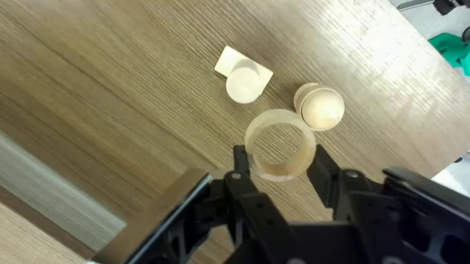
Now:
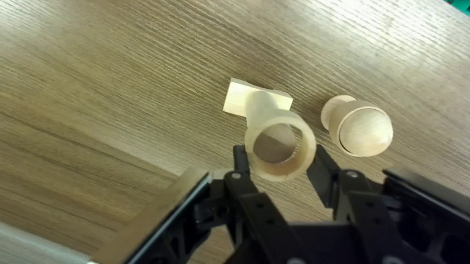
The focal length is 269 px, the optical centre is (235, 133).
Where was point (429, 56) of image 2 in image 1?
[391, 67]
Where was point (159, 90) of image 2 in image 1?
[165, 42]
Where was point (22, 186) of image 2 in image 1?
[23, 99]
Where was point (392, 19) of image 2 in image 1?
[367, 29]
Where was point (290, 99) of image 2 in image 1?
[271, 73]
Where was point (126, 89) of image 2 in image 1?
[137, 34]
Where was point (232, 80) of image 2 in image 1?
[226, 47]
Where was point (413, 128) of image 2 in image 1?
[367, 125]
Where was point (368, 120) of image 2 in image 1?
[325, 98]
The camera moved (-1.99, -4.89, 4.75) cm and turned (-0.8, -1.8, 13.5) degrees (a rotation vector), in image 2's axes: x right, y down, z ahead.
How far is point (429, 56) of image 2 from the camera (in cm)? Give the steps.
Same point in image 1: (391, 67)
Lens distortion: small
Corrected for the turn = (391, 67) rotated by (0.8, 1.8, -13.5) degrees = (382, 25)
Shift in x = 382 - 429 = -47 px
Pixels from centre = 382 - 235 = 147 px
Depth = (focal length * move right - pixels from centre * move ahead) / shift = (269 * (-1.99) - 147 * 4.75) / (-47) = (-535.31 - 698.25) / (-47) = -1233.56 / (-47) = 26.2 cm
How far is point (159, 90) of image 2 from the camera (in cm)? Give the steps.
Same point in image 1: (165, 42)
Lens distortion: small
Corrected for the turn = (165, 42) rotated by (0.8, 1.8, -13.5) degrees = (154, 56)
Shift in y = 56 - 90 = -34 px
Pixels from centre = 56 - 133 = -77 px
Depth = (focal length * move down - pixels from centre * move ahead) / shift = (269 * (-4.89) - (-77) * 4.75) / (-34) = (-1315.41 - (-365.75)) / (-34) = -949.66 / (-34) = 27.9 cm
